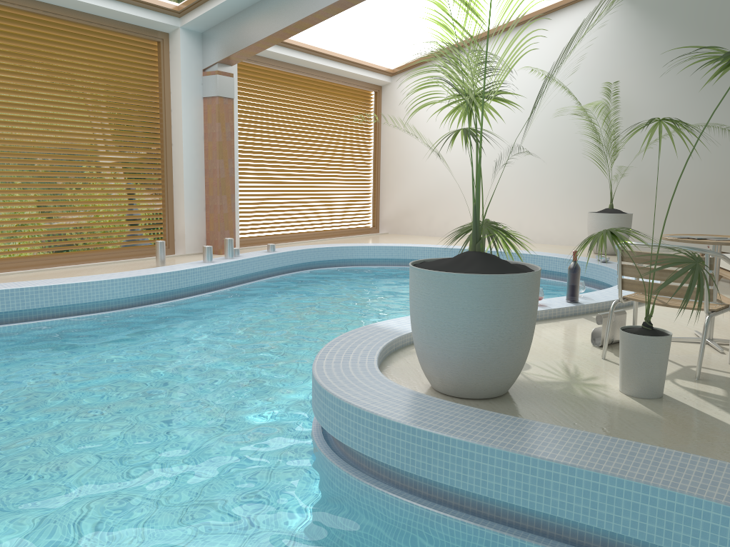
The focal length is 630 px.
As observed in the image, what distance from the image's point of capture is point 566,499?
225 cm

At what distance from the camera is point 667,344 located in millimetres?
3139

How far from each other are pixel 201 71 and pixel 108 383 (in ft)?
19.4

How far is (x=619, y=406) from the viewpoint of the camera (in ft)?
10.0

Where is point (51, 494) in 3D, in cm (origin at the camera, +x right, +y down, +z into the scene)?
(-131, 92, 265)

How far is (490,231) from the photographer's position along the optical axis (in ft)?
12.2

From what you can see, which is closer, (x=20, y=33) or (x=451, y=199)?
(x=20, y=33)

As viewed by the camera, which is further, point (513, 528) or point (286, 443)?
point (286, 443)

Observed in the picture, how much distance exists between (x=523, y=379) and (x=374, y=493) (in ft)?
3.86

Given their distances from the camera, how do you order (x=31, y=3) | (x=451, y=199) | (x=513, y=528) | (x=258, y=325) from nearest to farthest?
1. (x=513, y=528)
2. (x=258, y=325)
3. (x=31, y=3)
4. (x=451, y=199)

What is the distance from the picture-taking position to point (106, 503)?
258 cm

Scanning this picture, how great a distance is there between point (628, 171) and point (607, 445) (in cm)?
910

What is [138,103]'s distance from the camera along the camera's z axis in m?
8.59

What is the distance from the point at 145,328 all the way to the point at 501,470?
4.09 metres

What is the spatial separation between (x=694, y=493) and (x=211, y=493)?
184 centimetres

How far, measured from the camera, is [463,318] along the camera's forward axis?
9.67 feet

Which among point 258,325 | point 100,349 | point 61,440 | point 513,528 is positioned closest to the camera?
point 513,528

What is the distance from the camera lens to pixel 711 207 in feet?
32.4

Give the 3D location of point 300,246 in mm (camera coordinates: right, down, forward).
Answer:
(-984, -419, 9644)

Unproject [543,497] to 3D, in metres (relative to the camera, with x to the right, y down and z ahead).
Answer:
(0.65, 0.81, 2.29)

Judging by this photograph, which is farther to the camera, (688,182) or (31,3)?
(688,182)

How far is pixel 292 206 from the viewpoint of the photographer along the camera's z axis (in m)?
11.4

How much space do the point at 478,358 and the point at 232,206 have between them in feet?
22.1
